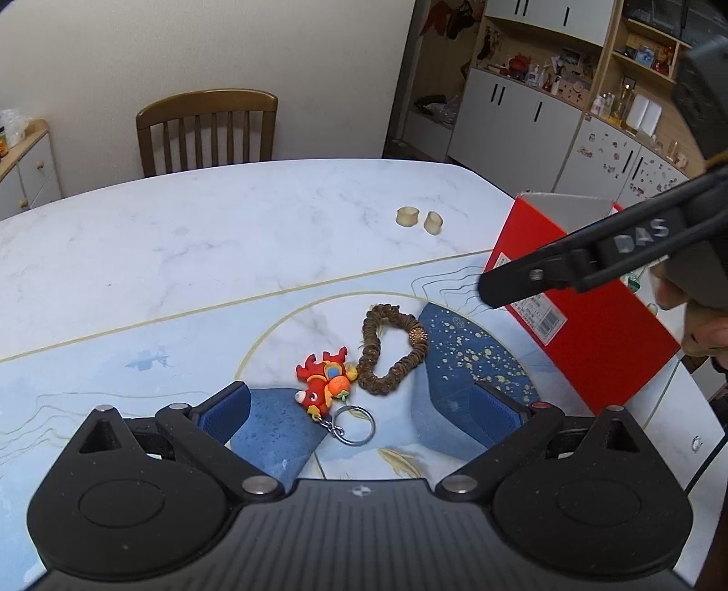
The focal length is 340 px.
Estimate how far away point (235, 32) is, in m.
0.766
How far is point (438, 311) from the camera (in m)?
0.317
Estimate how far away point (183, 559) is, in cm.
3.5
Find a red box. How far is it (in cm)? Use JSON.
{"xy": [605, 341], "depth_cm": 23.6}
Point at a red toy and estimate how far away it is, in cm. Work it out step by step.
Location: (330, 378)
Edge pixels: (297, 401), (344, 364)
Size in pixels = √((344 - 297)² + (401 - 364)²) = 60 px
Actual size ≈ 4.1 cm
Distance from the camera = focal length × actual size / size in pixels = 340 × 4.1 / 60 = 23.2 cm
